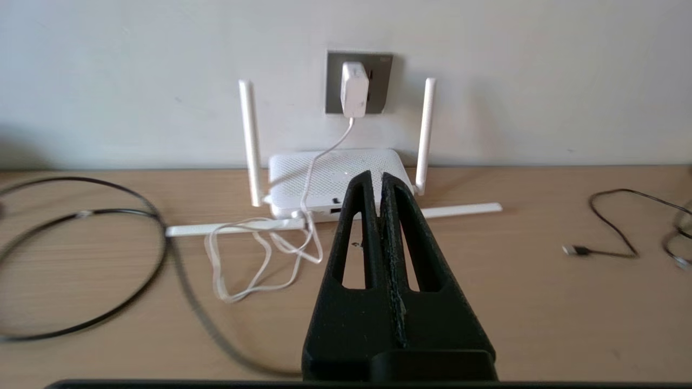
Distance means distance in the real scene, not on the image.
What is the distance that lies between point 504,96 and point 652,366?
37.9 centimetres

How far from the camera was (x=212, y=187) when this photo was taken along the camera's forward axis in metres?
0.552

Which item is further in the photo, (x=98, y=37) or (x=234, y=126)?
(x=234, y=126)

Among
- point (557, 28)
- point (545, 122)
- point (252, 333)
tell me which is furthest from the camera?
point (545, 122)

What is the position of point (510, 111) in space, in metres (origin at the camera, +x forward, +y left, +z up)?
(0.549, -0.257, 0.139)

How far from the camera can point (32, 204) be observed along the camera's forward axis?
527 millimetres

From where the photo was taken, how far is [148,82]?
0.481 metres

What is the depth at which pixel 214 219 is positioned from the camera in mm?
506

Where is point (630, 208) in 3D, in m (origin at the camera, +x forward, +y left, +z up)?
(0.555, -0.452, -0.013)

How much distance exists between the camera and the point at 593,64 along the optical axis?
502mm

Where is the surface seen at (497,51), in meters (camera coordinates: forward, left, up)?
(0.480, -0.208, 0.205)

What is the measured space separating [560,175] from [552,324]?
1.018ft

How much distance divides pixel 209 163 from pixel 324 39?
0.279 m

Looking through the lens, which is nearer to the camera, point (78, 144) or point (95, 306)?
point (95, 306)

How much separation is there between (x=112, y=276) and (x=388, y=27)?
1.547ft

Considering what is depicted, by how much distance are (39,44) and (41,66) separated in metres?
0.030

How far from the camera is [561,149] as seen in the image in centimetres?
61.1

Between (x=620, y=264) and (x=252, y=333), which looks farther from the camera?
(x=620, y=264)

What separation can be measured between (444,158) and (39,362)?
596 millimetres

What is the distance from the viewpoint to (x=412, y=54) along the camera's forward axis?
0.478 m

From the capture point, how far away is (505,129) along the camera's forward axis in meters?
0.572

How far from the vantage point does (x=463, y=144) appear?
59.0 centimetres

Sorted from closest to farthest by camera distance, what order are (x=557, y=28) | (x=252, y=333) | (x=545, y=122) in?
1. (x=252, y=333)
2. (x=557, y=28)
3. (x=545, y=122)
